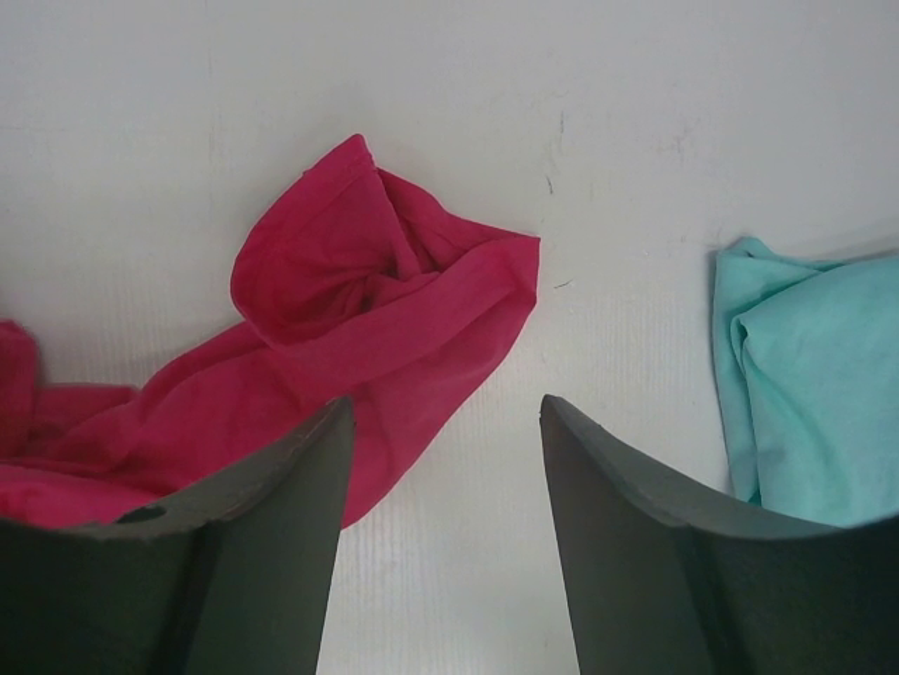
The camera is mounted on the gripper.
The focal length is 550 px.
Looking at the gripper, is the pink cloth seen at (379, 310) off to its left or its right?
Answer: Left
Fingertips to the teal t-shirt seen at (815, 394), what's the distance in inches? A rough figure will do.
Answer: About 13 inches
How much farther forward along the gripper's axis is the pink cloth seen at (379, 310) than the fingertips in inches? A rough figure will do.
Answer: About 6 inches
